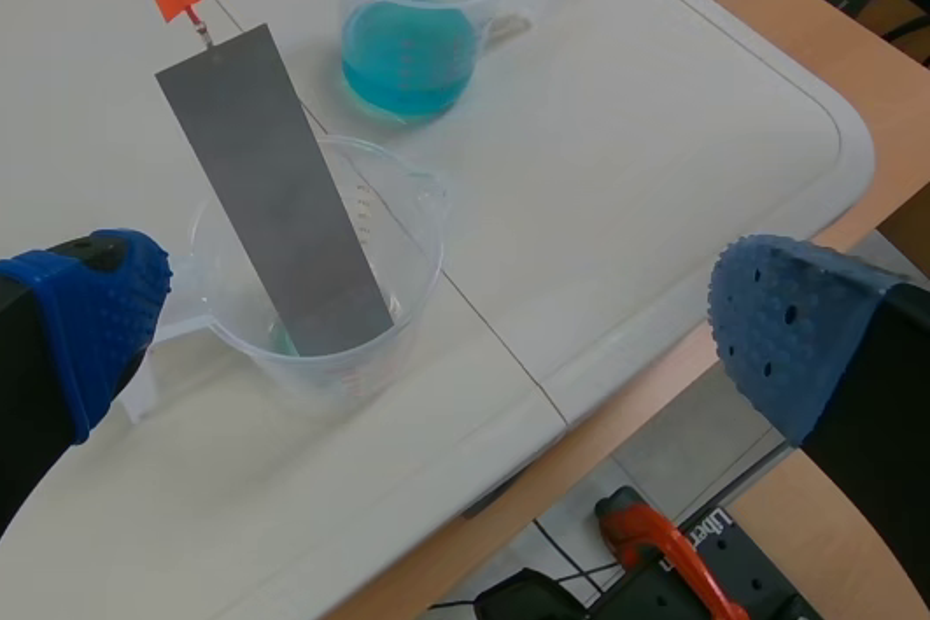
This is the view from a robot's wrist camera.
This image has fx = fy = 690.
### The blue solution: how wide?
7.3cm

